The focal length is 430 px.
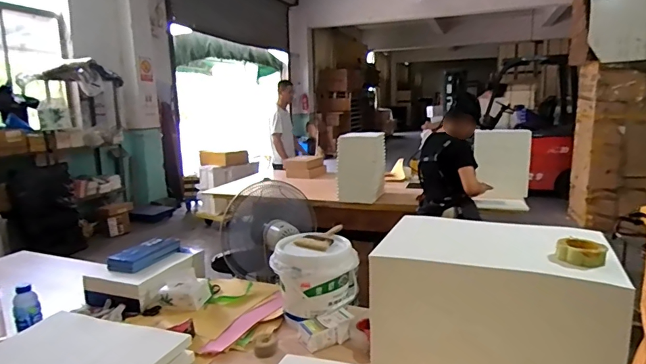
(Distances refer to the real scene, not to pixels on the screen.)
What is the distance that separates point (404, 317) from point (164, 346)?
1.235 feet

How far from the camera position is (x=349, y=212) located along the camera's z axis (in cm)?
272.4

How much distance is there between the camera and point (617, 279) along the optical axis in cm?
60.1

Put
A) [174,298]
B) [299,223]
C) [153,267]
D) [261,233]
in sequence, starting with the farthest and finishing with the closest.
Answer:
[299,223], [261,233], [153,267], [174,298]

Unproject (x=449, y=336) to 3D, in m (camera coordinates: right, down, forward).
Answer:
(0.207, 0.252, 0.698)

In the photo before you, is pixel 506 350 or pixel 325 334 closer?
pixel 506 350

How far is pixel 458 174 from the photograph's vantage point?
233.5 cm

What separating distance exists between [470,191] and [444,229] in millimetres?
1581

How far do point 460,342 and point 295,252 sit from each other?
28.48 inches

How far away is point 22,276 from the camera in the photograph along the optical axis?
5.774 ft

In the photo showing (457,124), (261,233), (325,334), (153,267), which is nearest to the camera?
(325,334)

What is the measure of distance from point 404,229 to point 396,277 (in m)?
0.155

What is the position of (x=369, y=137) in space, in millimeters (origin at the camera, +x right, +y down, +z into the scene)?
(284, -276, 2624)

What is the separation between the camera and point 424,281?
704 mm

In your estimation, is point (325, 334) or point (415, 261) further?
point (325, 334)

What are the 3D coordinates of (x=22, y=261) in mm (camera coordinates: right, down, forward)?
(-1287, 340, 1832)

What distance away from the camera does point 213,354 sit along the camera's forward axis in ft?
3.923

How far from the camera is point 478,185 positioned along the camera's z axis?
236.5 centimetres

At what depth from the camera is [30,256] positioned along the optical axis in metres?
1.896

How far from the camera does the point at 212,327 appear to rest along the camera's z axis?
1317mm

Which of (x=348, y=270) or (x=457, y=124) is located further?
(x=457, y=124)

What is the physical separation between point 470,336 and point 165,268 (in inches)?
45.72

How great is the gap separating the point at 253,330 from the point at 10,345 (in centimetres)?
74.3
